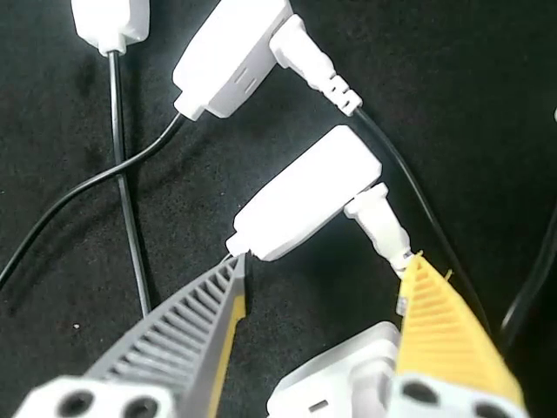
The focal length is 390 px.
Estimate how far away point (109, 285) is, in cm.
17.0
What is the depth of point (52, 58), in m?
0.188
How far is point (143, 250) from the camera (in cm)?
16.7
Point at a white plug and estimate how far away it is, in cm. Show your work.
Pixel: (108, 16)
Edge pixels: (76, 28), (148, 28)
Size in pixels = 148 - 76 = 72 px
Real size ≈ 3.0 cm
Distance from the camera = focal length * real size / size in pixels = 390 * 3.0 / 72 = 16.2 cm
